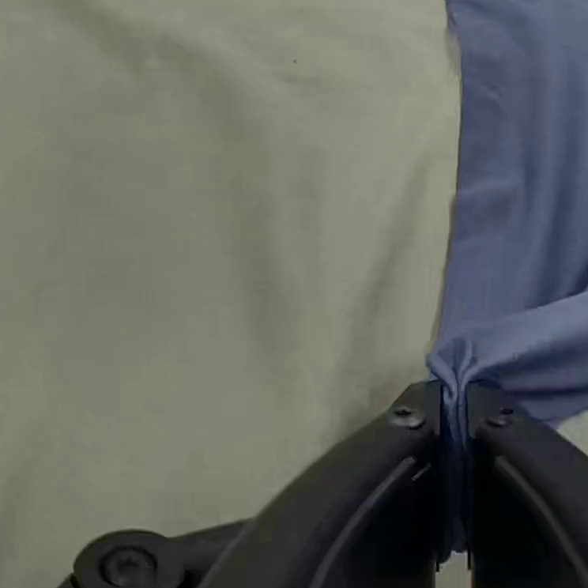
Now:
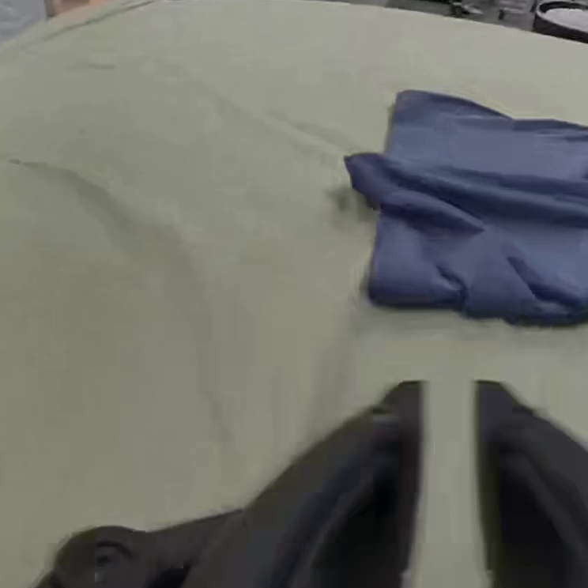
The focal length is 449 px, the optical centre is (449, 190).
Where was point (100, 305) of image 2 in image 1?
[85, 145]
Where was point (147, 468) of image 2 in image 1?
[173, 392]
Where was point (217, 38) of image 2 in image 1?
out of view
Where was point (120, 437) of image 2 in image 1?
[124, 345]
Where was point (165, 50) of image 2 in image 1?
out of view
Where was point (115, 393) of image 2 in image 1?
[112, 273]
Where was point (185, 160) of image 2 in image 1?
out of view
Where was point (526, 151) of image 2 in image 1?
out of view
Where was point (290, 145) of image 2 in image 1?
out of view
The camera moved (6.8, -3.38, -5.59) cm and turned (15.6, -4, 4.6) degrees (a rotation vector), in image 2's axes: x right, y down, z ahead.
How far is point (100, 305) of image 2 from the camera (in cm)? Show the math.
In image 1: (85, 145)
Lens distortion: too large to triangulate
Depth by eye ≈ 20.5 cm
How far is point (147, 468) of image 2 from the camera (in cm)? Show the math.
In image 1: (173, 392)
Lens distortion: too large to triangulate
Depth by eye ≈ 14.3 cm
